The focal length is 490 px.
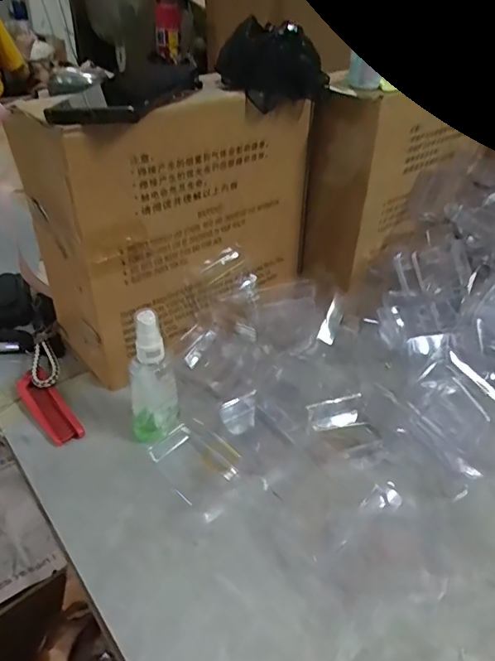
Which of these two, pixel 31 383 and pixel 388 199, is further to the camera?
pixel 388 199

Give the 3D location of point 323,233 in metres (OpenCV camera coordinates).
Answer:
(0.094, -0.121, 0.612)

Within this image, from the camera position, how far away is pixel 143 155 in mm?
419

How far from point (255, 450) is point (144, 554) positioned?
0.451ft

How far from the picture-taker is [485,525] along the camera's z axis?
411mm

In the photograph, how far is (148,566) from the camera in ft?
1.220

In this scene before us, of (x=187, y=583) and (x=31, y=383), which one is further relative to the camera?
(x=31, y=383)

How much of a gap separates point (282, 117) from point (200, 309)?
222 millimetres

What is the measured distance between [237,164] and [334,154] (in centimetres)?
12.3

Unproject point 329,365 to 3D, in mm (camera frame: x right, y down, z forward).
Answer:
(90, 39, 541)

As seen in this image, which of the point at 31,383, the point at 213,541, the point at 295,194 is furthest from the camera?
the point at 295,194

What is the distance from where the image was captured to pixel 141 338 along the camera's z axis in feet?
1.350

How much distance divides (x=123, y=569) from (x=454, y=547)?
256 millimetres

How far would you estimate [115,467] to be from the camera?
43.9 cm

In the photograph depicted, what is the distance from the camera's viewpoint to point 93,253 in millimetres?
438

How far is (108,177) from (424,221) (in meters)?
0.432

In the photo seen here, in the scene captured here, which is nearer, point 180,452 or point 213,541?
point 213,541

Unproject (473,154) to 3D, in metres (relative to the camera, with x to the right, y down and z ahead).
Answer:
(0.309, -0.241, 0.673)

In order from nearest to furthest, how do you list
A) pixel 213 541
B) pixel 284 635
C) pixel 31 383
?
pixel 284 635, pixel 213 541, pixel 31 383

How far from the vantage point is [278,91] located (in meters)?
0.470

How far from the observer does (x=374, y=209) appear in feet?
1.865

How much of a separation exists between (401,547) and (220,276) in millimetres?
325

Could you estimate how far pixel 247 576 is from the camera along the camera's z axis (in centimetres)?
37.3
